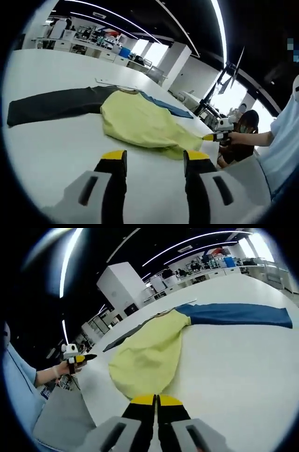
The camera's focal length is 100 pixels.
**Determine whether pixel (156,57) or pixel (199,47) is closer to the camera.**
pixel (199,47)

**How much further away from here is pixel (216,76) than pixel (96,92)?**
3612 mm

**Of pixel (159,140) and pixel (114,76), which one is farther from the camera?**
pixel (114,76)

**Let me check the distance from pixel (159,140) to pixel (199,47).**
4605 mm

**I want to know how far pixel (142,137) is from the camera.**
230 mm

**Distance of pixel (142,137) relative to pixel (114,76)?**
488 mm

